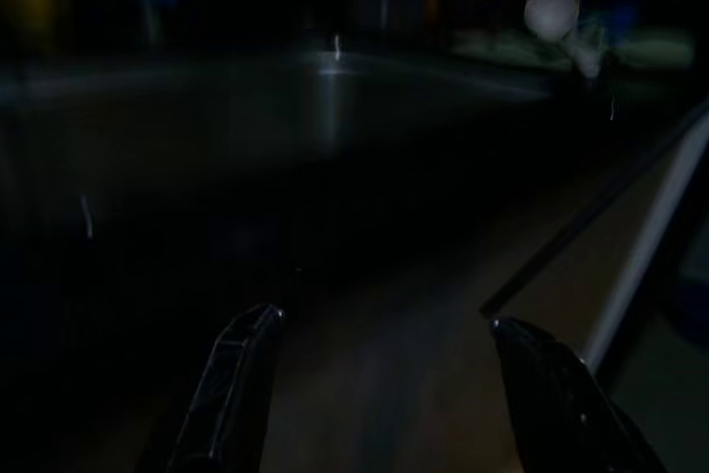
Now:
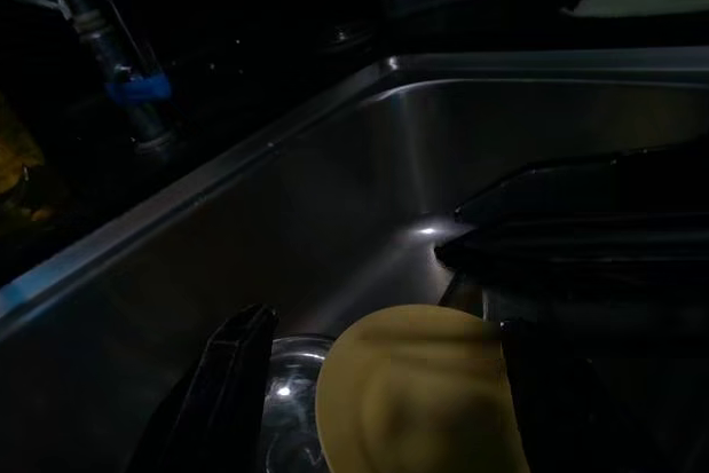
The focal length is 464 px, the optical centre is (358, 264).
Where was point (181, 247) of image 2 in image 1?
[149, 105]
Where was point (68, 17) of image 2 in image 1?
out of view
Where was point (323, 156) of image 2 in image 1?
[267, 93]
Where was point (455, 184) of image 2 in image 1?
[353, 149]
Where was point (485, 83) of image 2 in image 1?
[386, 81]
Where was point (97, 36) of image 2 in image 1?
out of view
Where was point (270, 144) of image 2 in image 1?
[233, 69]
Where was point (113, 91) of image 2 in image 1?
out of view
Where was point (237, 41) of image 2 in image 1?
[233, 2]
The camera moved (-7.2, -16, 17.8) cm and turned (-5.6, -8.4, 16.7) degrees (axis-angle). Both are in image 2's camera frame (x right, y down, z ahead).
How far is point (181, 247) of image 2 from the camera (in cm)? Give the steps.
Same point in image 1: (149, 105)
Lens distortion: small
Corrected for the turn = (149, 105) rotated by (5.6, 8.4, -16.7) degrees = (179, 121)
Disparity in y = 121 - 247 = -126 px
Pixels from centre = 121 - 264 = -143 px
Depth = (focal length * move down - pixels from centre * move ahead) / disparity = (464 * (-16) - (-143) * 17.8) / (-126) = (-7424 - (-2545.4)) / (-126) = -4878.6 / (-126) = 38.7 cm
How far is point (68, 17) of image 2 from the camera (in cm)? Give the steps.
Same point in image 1: out of view, so can't triangulate
Estimated depth ~ 34.3 cm
